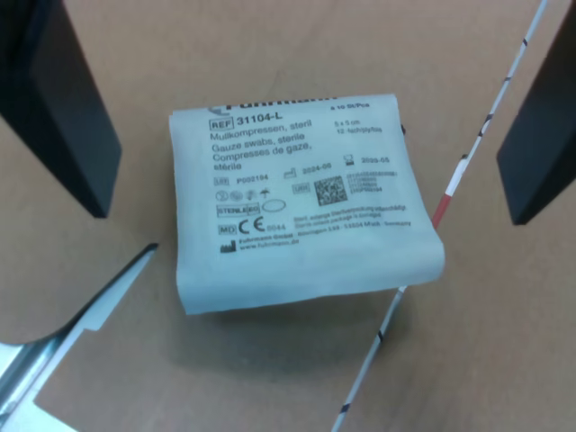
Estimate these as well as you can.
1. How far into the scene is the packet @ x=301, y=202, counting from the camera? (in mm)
About 157 millimeters.
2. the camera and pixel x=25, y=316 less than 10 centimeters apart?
No
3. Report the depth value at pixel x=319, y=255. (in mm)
148 millimeters or so.
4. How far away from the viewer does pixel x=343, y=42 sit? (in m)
The camera is 0.217 meters from pixel x=343, y=42.
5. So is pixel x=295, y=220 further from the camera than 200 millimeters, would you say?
No
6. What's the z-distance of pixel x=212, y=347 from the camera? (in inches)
I'd estimate 6.5 inches.
